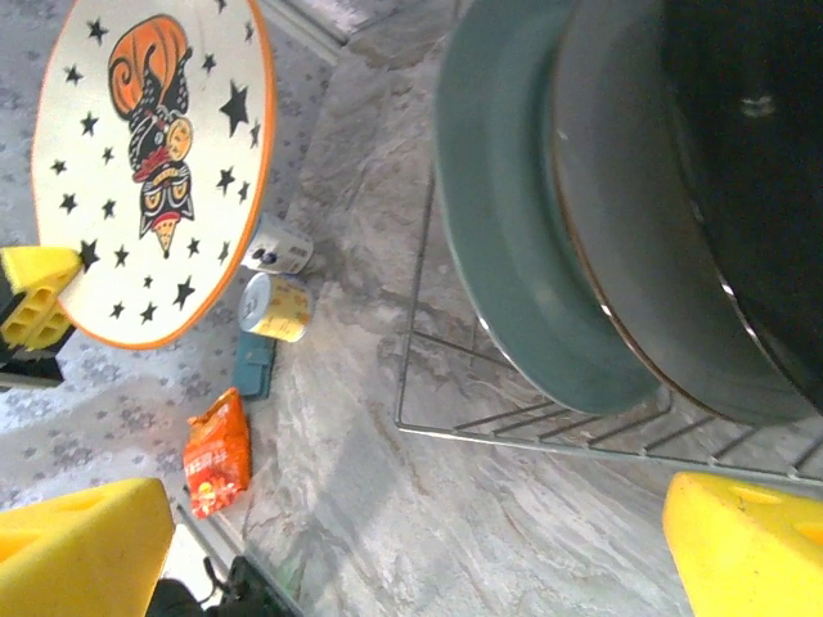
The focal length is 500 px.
To get the black plate located at <746, 167> straight ahead of the gripper, up or down in its camera view?
(A) down
(B) up
Answer: B
For alignment with the grey-green plate located at <643, 256>, how should the TCP move sideways and vertically in the tool frame?
(A) 7.9cm right; 1.5cm up
(B) 7.9cm left; 1.5cm up
Answer: A
The teal plate located at <513, 232>: left or right of the hand?
(A) right
(B) left
Answer: A
The black plate located at <746, 167>, relative to the gripper: left side or right side?
(A) left
(B) right
Answer: B
From the fingertips, how far forward (along the gripper axis) is the teal plate located at <513, 232>?
(A) 12.2cm
(B) 5.9cm
(C) 2.9cm
Answer: A
Which way in the onboard image, up or down, gets the tool pointing at the teal plate located at <513, 232>?
(A) down
(B) up
Answer: B
